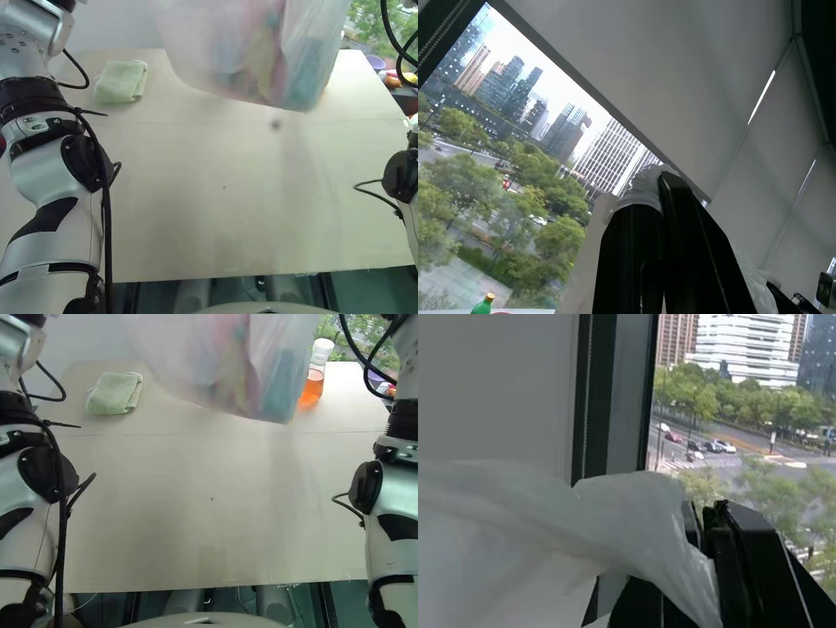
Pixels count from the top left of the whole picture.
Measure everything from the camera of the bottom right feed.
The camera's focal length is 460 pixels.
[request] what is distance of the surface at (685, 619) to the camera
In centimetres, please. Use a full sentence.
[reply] Along the camera's viewing axis, the surface at (685, 619) is 6.6 centimetres out.
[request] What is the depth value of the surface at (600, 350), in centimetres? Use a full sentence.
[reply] In camera coordinates, the surface at (600, 350) has a depth of 74.5 centimetres.
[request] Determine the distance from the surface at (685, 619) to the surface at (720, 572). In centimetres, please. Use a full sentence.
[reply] The distance of the surface at (685, 619) from the surface at (720, 572) is about 1.0 centimetres.
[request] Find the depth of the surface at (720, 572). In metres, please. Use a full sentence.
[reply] The distance between the lens and the surface at (720, 572) is 0.071 metres.
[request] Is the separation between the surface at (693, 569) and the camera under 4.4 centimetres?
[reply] No
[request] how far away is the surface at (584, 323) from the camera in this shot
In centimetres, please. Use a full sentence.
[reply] Measured from the camera, the surface at (584, 323) is 73.6 centimetres away.
